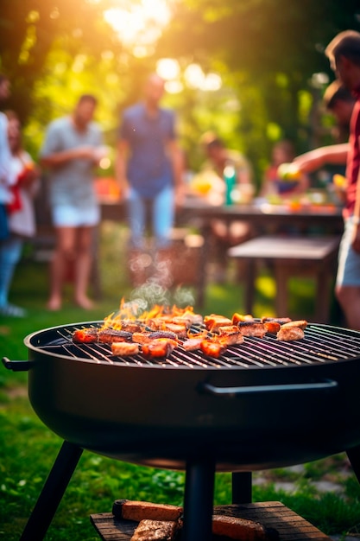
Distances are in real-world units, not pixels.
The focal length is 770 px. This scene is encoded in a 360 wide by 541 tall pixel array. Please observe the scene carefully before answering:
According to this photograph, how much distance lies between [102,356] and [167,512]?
68 cm

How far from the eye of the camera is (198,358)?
249 centimetres

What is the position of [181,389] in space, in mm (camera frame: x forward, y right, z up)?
(2150, 5, -332)

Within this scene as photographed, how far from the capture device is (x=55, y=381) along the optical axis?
236cm

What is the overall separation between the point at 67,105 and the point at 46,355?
22.4 metres

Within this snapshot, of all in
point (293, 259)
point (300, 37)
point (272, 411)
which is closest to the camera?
point (272, 411)

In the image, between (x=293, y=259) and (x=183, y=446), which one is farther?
(x=293, y=259)

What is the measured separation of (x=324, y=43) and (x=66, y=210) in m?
3.74

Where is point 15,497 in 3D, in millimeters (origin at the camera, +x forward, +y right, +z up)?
(3545, -760, -1045)

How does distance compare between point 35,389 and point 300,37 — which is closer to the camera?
point 35,389

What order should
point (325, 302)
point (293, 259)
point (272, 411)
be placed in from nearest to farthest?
point (272, 411), point (293, 259), point (325, 302)

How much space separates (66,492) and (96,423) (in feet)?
4.96

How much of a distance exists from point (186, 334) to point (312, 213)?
16.2 feet

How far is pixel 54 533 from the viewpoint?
3.17m

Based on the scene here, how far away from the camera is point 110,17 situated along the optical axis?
27.3 feet

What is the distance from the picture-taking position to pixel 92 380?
2246 millimetres

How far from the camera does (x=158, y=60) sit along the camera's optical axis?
12.3 meters

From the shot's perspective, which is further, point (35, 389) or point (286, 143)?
point (286, 143)

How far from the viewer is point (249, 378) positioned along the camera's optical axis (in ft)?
7.09

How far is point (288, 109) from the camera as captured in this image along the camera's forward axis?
14461mm

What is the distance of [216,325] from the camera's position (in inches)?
112

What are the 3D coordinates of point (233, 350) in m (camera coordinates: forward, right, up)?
(2.61, 0.18, -0.27)

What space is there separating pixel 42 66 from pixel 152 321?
6.82 meters
